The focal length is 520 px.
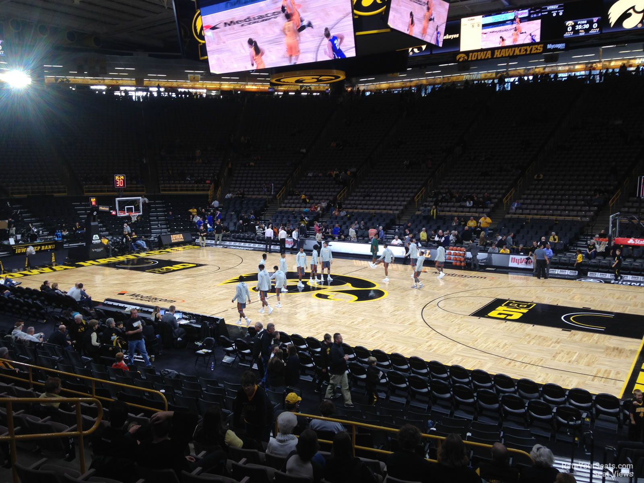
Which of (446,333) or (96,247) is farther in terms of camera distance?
(96,247)

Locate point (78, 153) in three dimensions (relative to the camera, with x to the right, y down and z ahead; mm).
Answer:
(-17737, -6411, 37969)

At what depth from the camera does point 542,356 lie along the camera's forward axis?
1293cm

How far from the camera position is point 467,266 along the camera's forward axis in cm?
2456

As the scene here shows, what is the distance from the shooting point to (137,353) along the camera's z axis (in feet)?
42.4

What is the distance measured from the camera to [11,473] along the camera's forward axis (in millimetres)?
5625

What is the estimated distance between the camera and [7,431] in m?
5.81

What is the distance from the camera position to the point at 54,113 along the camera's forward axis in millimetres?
38594

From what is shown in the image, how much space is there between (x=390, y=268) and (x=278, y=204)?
14654 millimetres

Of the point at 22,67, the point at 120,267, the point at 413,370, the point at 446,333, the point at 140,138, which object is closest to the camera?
the point at 413,370

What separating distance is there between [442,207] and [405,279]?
9.55m

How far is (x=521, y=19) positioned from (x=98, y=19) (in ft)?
76.8

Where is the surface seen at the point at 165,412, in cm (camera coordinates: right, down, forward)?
(-145, 158, 482)

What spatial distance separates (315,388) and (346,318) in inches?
202

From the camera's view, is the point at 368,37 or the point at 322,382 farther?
the point at 368,37

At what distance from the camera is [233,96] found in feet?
150

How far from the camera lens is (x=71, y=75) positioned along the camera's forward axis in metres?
39.0

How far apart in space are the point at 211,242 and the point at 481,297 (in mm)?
19232

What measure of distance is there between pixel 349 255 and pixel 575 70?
73.5 ft

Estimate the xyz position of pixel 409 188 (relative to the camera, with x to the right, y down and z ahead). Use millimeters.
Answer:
(5542, -3341, 33125)

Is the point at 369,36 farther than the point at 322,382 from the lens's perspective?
Yes

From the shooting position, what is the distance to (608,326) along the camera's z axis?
50.1 ft

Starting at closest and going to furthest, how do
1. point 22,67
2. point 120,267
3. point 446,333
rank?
point 446,333, point 120,267, point 22,67
